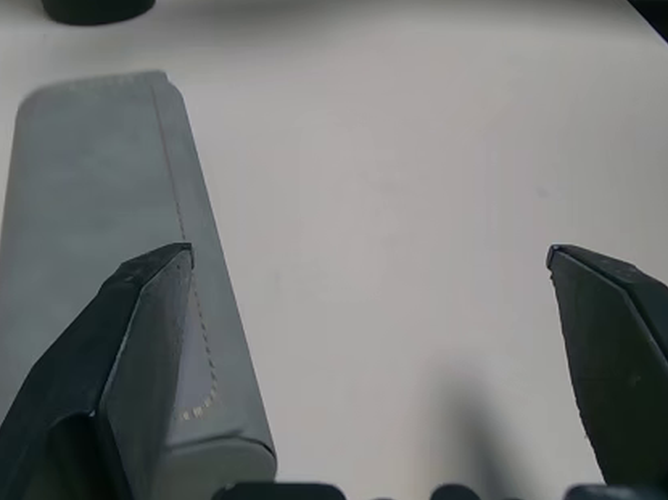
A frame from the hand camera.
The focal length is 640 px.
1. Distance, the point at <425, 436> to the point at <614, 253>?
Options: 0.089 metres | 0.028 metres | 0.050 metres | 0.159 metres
0.089 metres
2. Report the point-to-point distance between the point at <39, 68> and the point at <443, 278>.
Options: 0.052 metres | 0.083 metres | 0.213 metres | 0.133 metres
0.213 metres
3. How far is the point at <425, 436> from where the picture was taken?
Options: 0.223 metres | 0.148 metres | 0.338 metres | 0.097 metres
0.148 metres
